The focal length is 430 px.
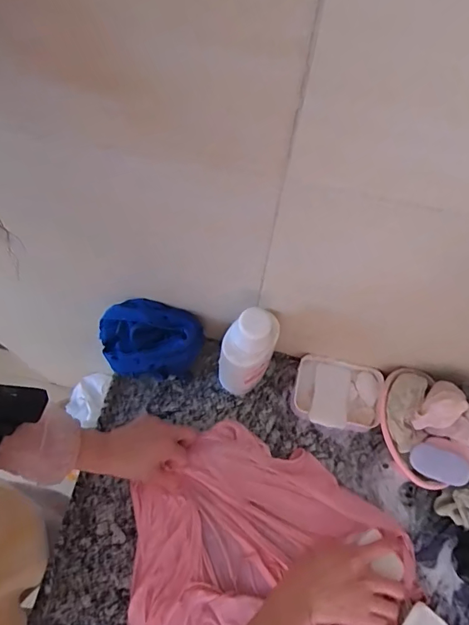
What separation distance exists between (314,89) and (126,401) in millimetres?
512

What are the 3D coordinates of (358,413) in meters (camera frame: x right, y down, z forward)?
(0.183, 0.149, 0.636)

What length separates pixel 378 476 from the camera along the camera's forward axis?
61.0 centimetres

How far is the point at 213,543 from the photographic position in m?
0.570

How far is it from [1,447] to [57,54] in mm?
396

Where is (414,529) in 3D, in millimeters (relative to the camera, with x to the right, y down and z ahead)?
(240, 289, 573)

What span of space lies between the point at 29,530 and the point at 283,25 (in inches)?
22.23

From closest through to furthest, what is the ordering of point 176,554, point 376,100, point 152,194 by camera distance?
point 376,100
point 152,194
point 176,554

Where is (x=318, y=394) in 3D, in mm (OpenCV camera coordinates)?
(123, 120, 631)

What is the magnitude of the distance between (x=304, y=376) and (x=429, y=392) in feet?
0.557

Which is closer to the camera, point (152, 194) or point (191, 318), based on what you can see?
point (152, 194)

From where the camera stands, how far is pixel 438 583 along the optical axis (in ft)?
1.826

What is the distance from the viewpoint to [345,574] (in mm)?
518

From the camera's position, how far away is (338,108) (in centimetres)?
26.5

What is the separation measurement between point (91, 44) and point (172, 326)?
367 millimetres

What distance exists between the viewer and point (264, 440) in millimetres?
629

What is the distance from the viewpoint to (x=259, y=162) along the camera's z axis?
31.2 centimetres

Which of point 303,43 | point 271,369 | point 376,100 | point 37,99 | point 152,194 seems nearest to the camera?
point 303,43

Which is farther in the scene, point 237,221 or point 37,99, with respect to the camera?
point 237,221

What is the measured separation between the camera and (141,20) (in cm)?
23.9

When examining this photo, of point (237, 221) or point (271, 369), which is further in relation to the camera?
point (271, 369)

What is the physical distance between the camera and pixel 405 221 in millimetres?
335

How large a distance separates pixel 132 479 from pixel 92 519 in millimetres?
71
